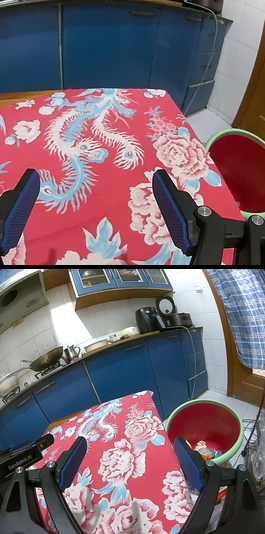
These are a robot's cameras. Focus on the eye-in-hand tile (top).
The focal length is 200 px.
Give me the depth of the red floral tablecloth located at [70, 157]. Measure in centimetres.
31.9 centimetres
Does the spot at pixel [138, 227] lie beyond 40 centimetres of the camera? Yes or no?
no
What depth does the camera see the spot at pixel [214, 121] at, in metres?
1.514 metres
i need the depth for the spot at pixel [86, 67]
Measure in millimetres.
715 millimetres
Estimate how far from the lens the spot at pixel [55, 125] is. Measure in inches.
14.8 inches
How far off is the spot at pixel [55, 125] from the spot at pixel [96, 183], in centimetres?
16.4 centimetres
